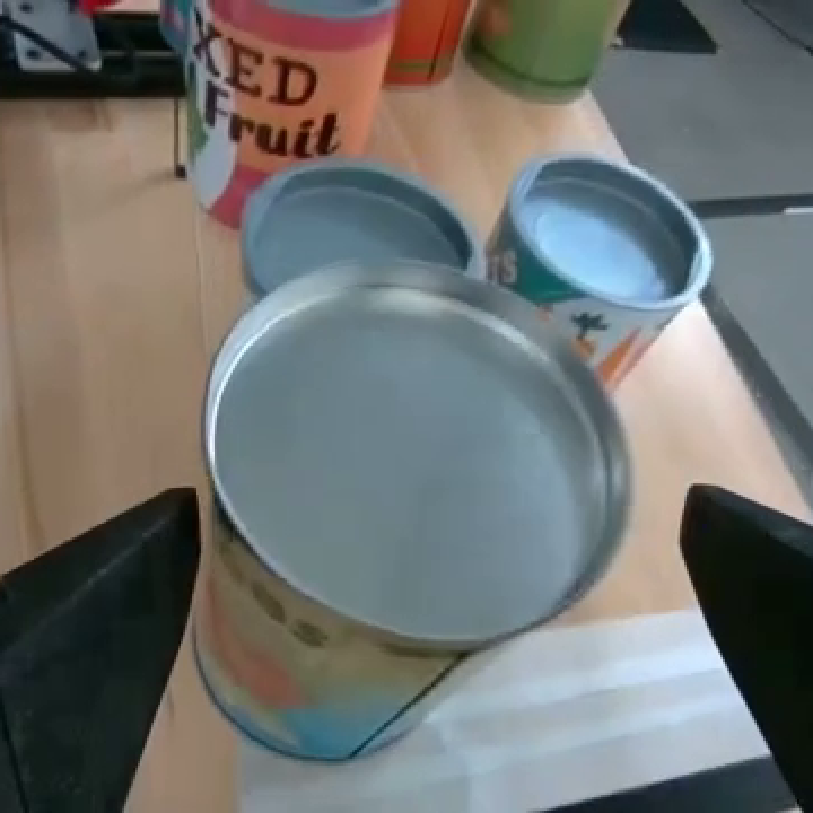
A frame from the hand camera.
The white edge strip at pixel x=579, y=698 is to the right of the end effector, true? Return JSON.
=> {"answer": true}
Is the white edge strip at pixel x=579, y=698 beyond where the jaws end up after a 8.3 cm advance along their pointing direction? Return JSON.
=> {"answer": false}
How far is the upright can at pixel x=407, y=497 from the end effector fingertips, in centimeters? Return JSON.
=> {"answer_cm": 1.0}
